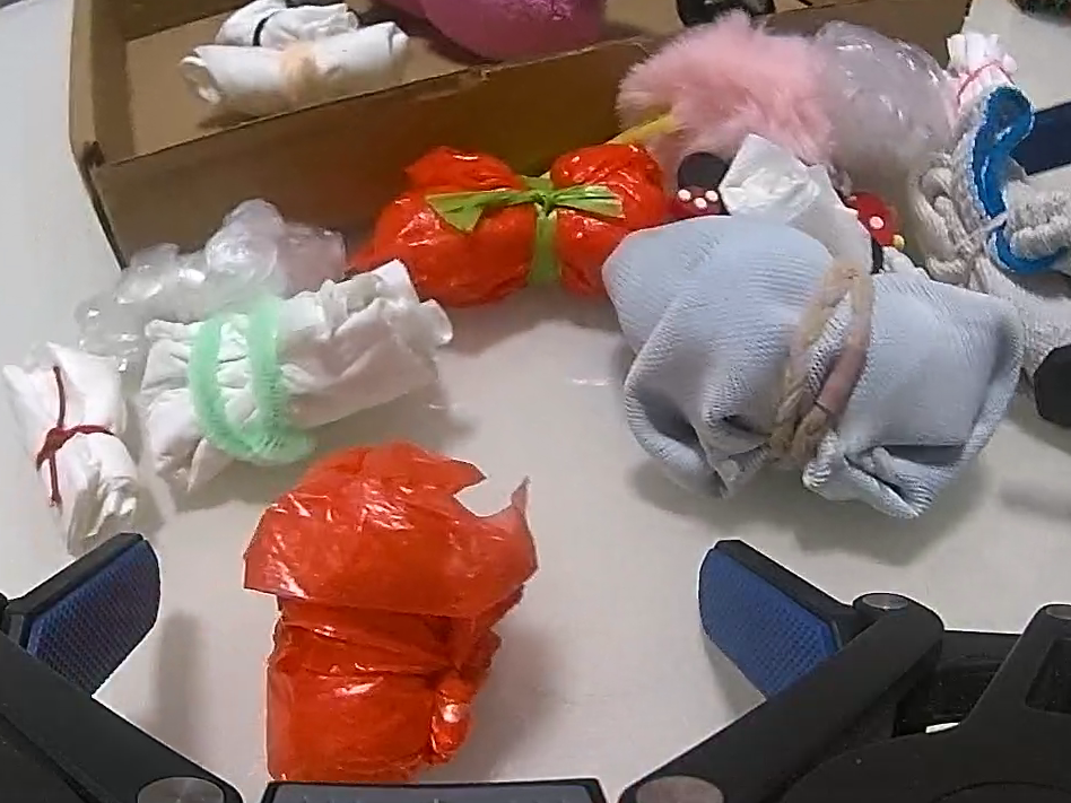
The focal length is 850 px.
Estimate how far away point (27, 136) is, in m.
0.326
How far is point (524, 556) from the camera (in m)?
0.127
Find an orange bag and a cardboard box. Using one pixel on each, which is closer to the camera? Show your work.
Orange bag: pixel (390, 578), depth ≈ 11.2 cm
Cardboard box: pixel (164, 166), depth ≈ 20.4 cm
Depths: 11.2 < 20.4
Closer: orange bag
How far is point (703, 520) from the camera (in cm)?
16.8
